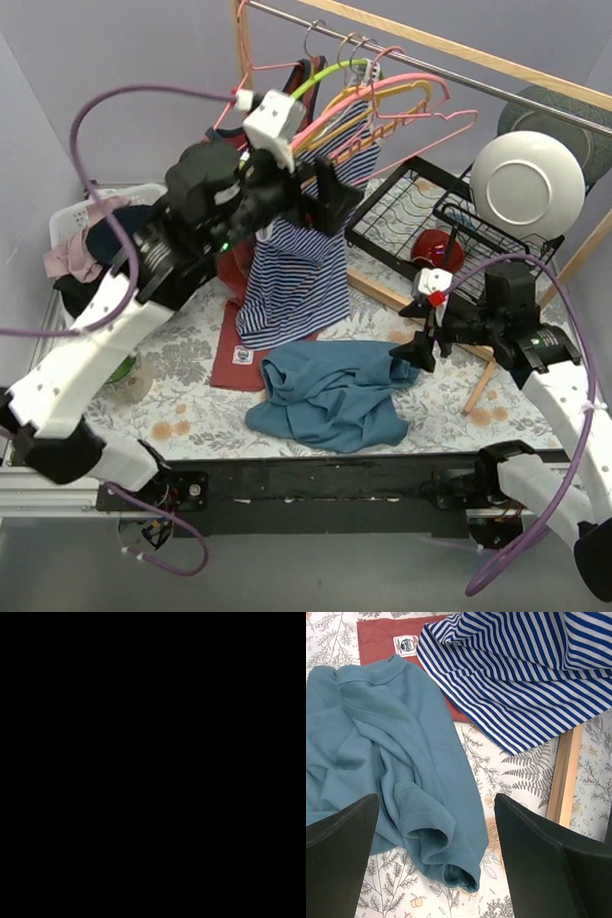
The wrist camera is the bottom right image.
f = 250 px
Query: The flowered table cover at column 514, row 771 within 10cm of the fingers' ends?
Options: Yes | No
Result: No
